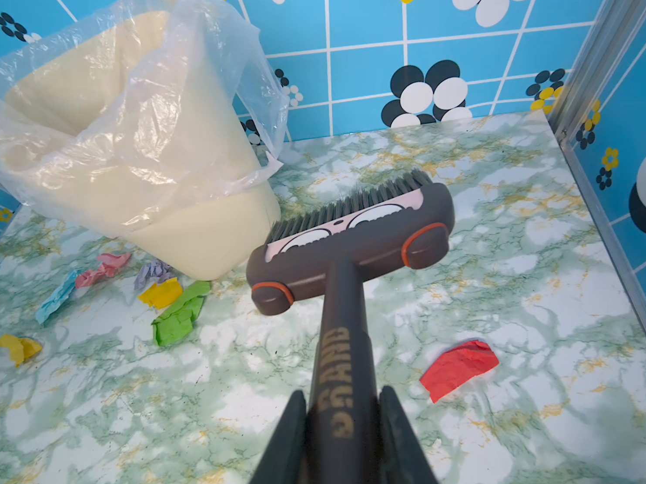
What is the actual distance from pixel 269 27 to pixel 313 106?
0.135m

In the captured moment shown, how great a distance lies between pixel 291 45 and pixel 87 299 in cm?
52.7

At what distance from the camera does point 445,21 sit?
40.7 centimetres

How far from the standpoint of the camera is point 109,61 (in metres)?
0.368

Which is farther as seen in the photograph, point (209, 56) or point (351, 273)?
point (209, 56)

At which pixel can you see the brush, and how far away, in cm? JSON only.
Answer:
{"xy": [348, 251], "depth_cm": 16.3}

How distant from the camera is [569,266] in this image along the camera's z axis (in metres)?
0.364

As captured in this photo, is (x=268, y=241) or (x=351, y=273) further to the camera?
(x=268, y=241)

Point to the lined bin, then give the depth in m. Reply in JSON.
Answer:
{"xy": [148, 180], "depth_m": 0.276}

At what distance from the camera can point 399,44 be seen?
438mm

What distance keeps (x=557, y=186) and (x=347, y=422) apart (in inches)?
19.75

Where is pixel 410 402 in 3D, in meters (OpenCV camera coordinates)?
(0.103, 0.175, 0.338)

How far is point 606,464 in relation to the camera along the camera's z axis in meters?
0.273

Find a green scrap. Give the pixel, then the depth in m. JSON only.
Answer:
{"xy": [180, 319], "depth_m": 0.450}

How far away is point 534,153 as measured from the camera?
0.457 meters

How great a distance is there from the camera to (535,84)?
18.23 inches

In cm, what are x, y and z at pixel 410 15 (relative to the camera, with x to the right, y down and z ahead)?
(12.6, -30.4, 40.7)

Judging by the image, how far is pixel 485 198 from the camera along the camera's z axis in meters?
0.439

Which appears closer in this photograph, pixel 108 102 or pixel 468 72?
pixel 108 102

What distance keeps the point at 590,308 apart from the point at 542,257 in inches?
2.92
